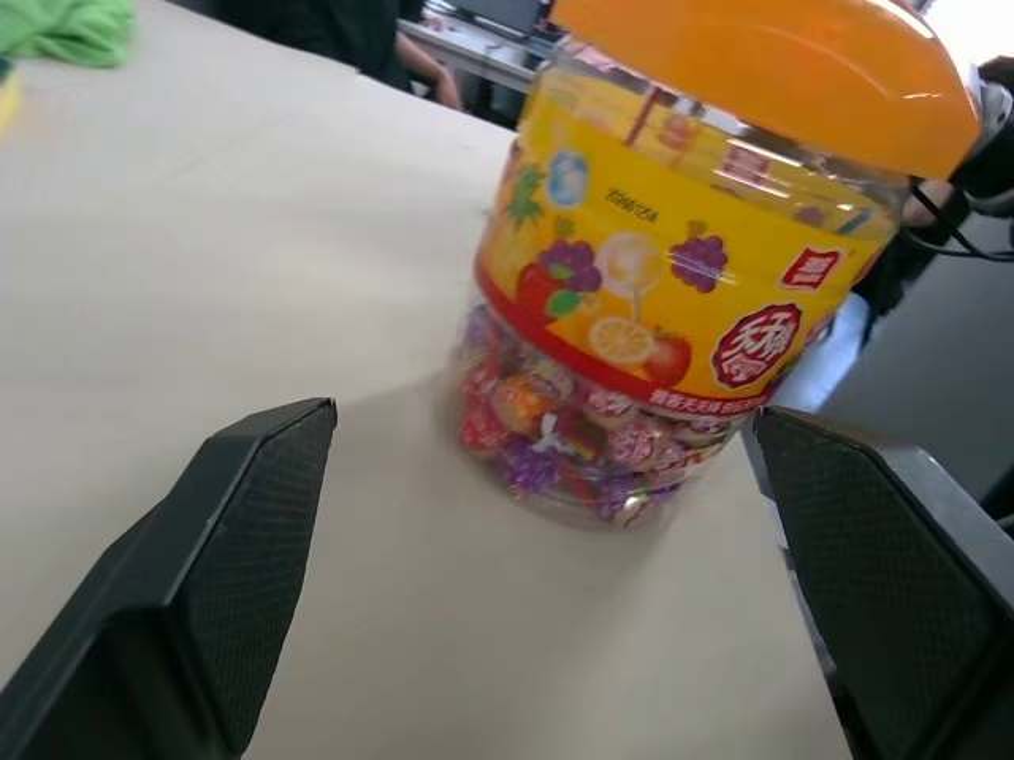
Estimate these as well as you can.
the jar width (real): 4.9 in
the jar depth (from camera): 7.4 in
